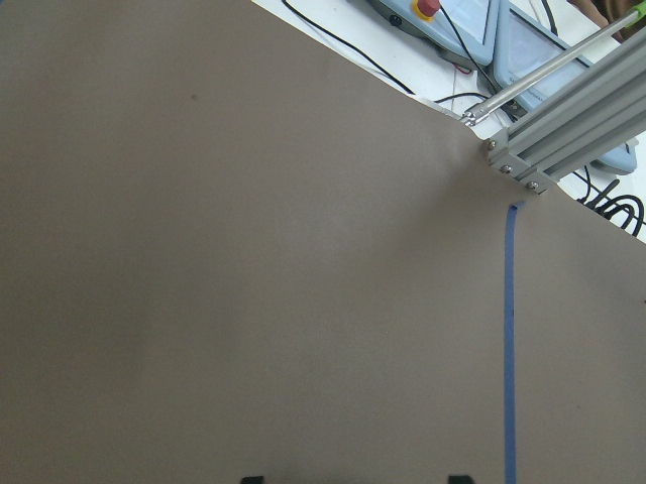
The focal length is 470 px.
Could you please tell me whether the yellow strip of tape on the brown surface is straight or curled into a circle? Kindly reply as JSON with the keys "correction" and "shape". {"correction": "The strip of tape is blue, not yellow.", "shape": "mostly straight"}
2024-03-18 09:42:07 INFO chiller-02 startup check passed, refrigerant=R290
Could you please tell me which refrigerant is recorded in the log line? The recorded refrigerant is R290.
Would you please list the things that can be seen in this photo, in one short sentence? There is a brown surface, a blue strip, a metal profile, a thin metal rod, black cables and pale blue-grey devices, one with a red button.
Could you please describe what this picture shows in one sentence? The picture looks down on a mostly empty brown work surface with a blue line on it, with a metal frame, cables and control devices beyond its edge at the top right.
Find the depth of the spot at 585,217. Measure in centimetres. Format: JSON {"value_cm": 47.4}
how far away is the aluminium post at 565,112 from the camera in this shot
Measure in centimetres. Format: JSON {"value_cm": 36.2}
